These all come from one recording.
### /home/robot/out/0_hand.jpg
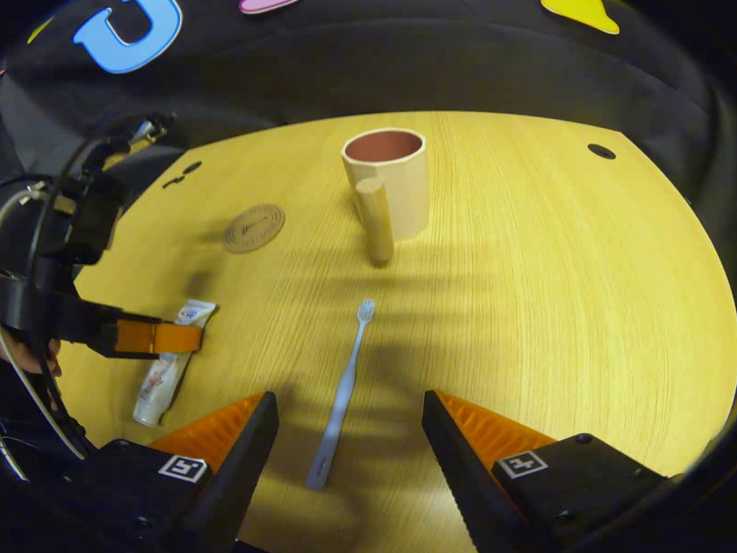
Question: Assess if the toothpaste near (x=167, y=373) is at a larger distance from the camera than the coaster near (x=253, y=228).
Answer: No

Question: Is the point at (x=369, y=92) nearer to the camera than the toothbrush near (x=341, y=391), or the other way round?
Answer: toothbrush near (x=341, y=391)

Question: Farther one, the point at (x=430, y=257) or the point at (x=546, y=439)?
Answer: point at (x=430, y=257)

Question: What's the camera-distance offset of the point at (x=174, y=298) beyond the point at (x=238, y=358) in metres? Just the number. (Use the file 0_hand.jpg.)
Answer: 0.062

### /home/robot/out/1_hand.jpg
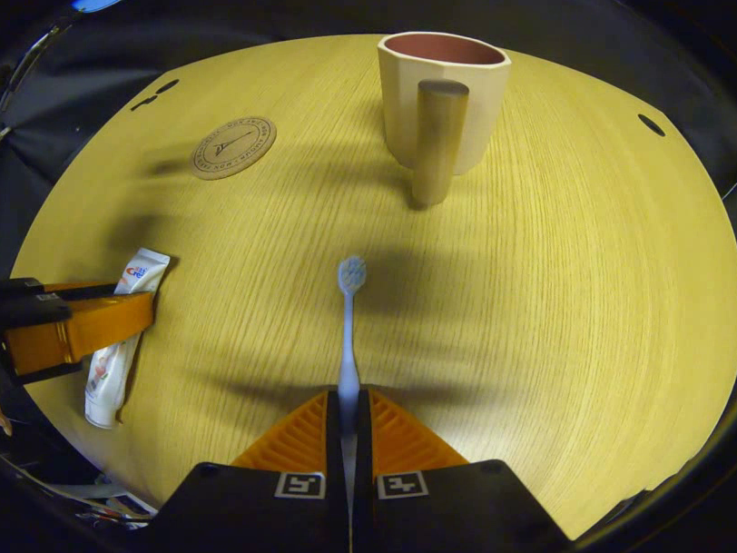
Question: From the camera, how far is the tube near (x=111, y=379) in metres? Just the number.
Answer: 0.133

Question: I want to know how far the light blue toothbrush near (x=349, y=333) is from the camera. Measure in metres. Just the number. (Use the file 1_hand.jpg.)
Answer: 0.157

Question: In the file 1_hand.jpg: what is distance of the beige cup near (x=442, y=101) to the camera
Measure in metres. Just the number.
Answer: 0.094

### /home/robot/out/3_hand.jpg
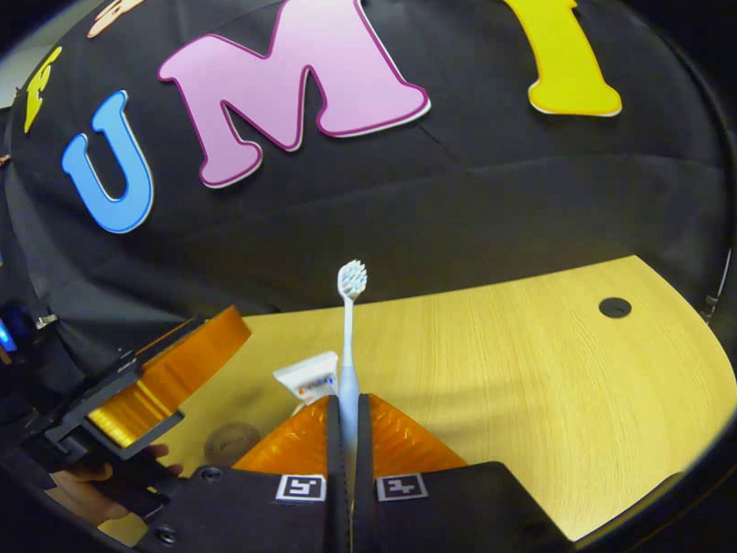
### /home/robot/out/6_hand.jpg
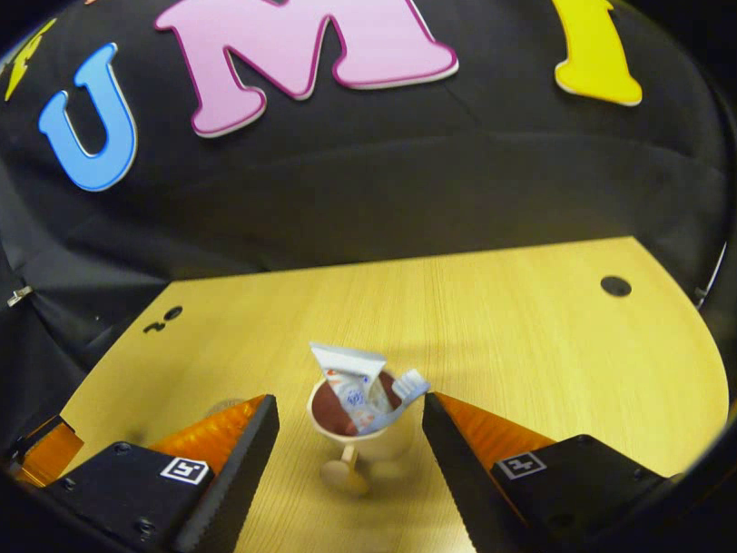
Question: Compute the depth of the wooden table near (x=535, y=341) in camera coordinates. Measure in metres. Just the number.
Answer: 0.301

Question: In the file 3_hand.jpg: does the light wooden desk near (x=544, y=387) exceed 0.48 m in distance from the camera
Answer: No

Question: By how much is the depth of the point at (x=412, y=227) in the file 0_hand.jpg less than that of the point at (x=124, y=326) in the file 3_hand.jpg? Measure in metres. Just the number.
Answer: 0.381

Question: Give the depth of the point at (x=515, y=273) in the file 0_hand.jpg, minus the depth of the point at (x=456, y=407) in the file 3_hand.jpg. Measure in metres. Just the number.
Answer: -0.040

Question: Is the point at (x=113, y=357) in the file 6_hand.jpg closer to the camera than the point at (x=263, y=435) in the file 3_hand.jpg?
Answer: No

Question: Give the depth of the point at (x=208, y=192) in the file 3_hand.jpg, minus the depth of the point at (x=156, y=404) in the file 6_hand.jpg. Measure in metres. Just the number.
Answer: 0.093

